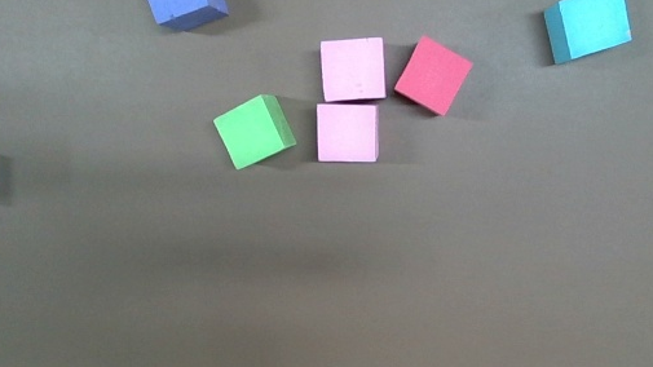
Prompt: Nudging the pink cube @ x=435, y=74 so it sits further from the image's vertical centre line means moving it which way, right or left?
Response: right

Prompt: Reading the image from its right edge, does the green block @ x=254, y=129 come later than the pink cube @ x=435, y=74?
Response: yes

